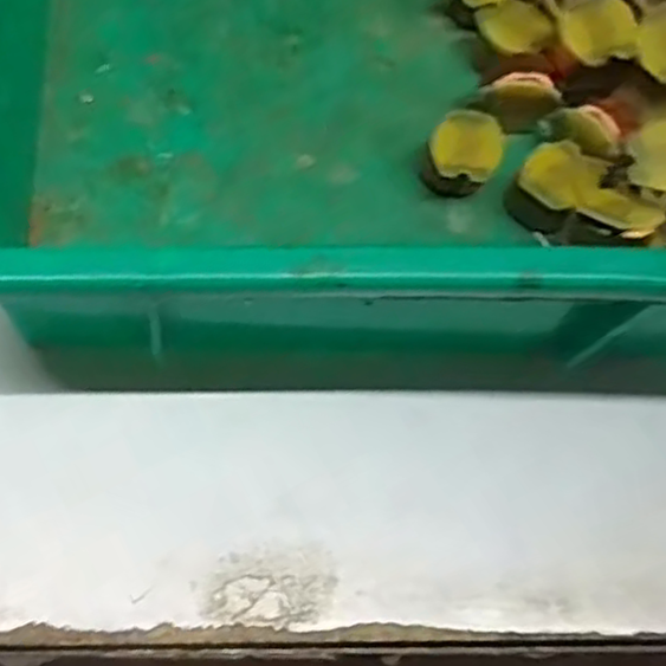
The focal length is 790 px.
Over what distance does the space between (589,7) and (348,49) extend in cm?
9.5

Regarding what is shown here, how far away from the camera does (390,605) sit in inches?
10.70

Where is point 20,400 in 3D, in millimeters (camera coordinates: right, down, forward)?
(-117, 25, 277)

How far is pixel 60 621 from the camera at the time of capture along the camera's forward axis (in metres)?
0.25

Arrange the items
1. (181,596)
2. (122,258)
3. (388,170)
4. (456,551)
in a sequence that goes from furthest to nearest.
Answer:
(388,170) > (456,551) > (181,596) > (122,258)

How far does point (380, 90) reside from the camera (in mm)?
373

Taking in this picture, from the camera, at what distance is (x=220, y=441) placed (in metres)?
0.28

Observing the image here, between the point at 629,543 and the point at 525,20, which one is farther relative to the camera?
the point at 525,20

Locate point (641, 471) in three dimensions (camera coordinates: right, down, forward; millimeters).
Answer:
(106, 52, 312)

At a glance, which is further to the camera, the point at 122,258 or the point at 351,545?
the point at 351,545

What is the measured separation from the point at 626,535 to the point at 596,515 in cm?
1.1

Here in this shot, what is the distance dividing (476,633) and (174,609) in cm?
10.2

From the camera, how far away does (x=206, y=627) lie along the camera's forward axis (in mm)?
255

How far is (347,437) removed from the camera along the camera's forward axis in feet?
0.96

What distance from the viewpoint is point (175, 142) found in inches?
13.47

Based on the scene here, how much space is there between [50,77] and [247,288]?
178 millimetres

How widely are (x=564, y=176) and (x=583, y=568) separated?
14.5 centimetres

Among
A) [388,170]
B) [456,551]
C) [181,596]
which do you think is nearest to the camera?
[181,596]

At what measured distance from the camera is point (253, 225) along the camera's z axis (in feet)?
1.09

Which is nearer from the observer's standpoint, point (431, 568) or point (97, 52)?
point (431, 568)

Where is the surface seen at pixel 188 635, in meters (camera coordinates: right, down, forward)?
(-0.049, 0.103, 0.255)

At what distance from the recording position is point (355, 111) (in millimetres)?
365

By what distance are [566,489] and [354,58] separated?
20.7 centimetres
